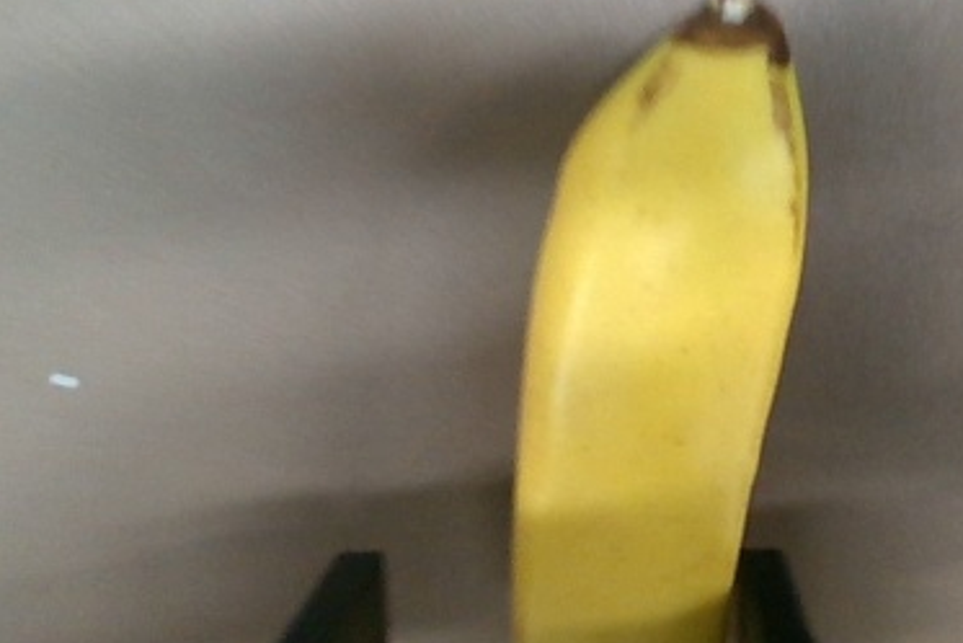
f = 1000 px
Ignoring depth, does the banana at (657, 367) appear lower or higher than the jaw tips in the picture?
higher

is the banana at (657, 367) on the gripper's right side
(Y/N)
Y

